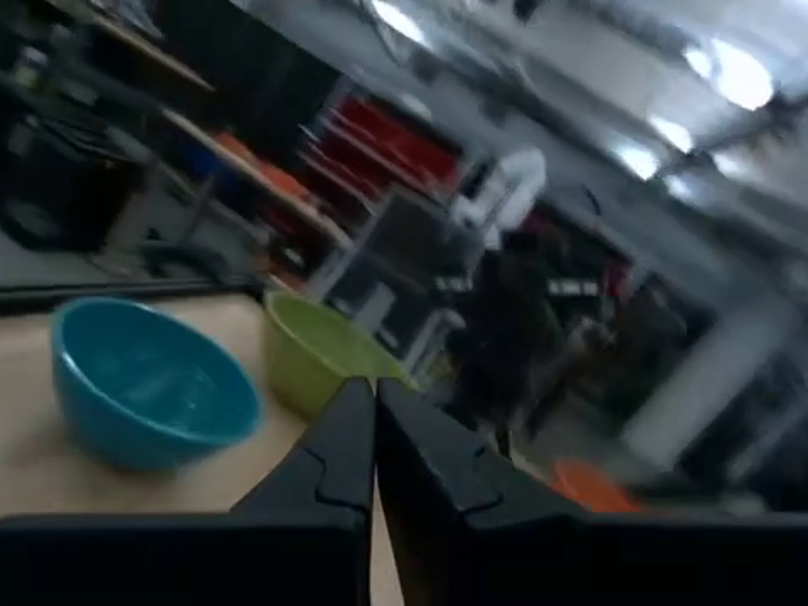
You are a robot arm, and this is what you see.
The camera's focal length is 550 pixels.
the blue bowl at column 157, row 386 depth estimate: 420 millimetres
L/R of the blue bowl at column 157, row 386 w.r.t. gripper: Left
